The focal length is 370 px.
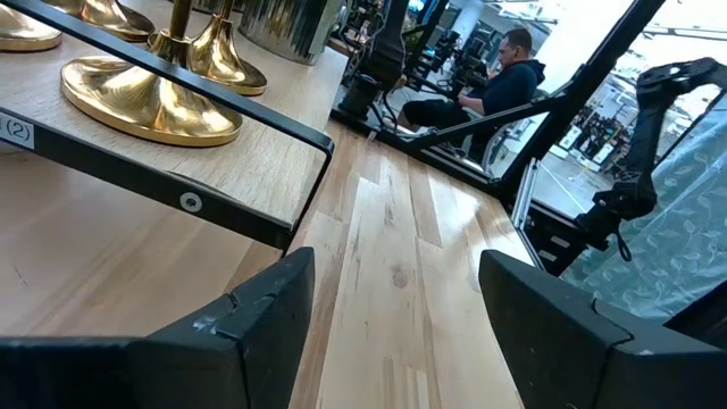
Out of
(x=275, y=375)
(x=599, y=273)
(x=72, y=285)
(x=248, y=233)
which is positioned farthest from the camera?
(x=599, y=273)

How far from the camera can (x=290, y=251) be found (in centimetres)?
36.0

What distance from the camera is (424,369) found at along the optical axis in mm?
311

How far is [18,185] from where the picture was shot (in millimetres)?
281

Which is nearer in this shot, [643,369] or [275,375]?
[643,369]

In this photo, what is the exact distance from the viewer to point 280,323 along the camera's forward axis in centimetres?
7.4

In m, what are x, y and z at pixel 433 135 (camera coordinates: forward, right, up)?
(0.769, 0.140, 0.152)

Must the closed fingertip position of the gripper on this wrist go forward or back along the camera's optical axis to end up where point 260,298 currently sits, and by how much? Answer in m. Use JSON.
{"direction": "back", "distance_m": 0.037}

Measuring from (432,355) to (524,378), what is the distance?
0.865ft

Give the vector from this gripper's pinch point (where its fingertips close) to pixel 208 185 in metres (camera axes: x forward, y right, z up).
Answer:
(0.021, -0.066, 0.027)

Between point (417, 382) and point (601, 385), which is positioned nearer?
point (601, 385)

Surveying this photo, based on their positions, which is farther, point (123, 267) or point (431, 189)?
point (431, 189)

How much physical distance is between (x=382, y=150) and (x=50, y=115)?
620mm

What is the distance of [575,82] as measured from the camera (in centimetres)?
66.1

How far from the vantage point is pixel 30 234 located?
0.25 meters

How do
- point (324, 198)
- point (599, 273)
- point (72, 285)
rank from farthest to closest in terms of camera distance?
point (599, 273) → point (324, 198) → point (72, 285)

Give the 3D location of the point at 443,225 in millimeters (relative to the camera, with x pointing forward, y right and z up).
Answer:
(565, 119, -26)

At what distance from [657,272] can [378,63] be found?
132.8 centimetres

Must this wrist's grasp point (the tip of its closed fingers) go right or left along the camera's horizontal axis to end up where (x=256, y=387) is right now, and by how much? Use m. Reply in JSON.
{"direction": "left", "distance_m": 0.029}

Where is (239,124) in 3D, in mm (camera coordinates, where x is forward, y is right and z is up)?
(169, -58, 39)

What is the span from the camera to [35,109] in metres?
0.12

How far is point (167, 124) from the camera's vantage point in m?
0.14

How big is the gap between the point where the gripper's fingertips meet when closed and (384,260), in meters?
0.31

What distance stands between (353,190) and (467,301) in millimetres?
214

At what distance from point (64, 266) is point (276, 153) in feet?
0.62

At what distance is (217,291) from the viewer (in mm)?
285
